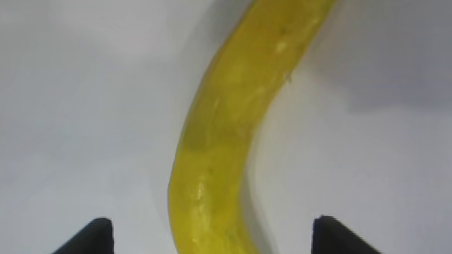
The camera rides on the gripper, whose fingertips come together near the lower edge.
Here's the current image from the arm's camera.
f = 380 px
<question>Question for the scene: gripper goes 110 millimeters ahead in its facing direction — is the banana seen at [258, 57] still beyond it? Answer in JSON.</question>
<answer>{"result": false}</answer>
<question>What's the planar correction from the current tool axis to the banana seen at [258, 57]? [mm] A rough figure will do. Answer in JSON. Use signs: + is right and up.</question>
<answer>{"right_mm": 21, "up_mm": 48}</answer>
